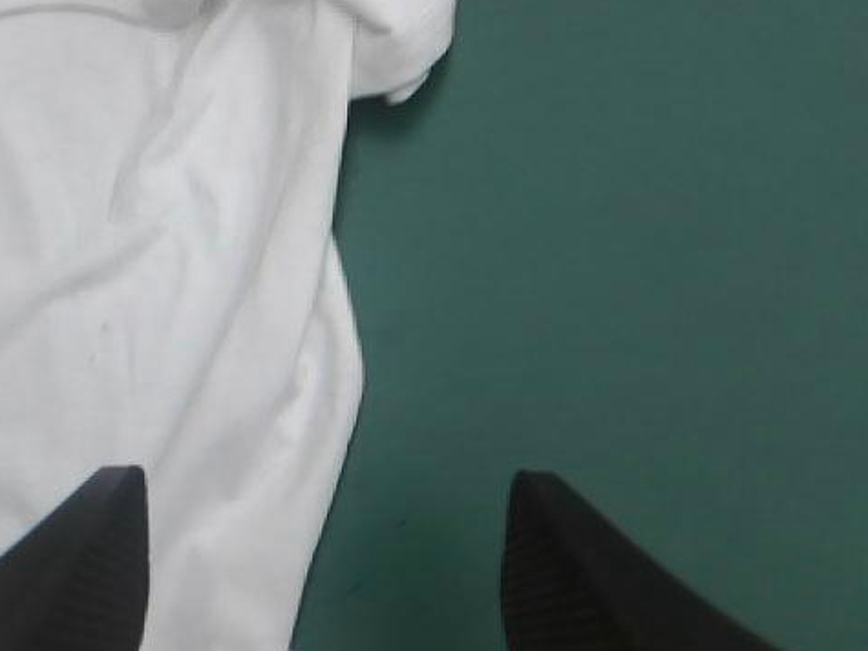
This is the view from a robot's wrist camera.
Along the tool's pointing axis, how far past the tip is the T-shirt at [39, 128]? Approx. 31.2 centimeters
Relative to my fingertips, how far to the side is the T-shirt? Left: 12.9 centimeters
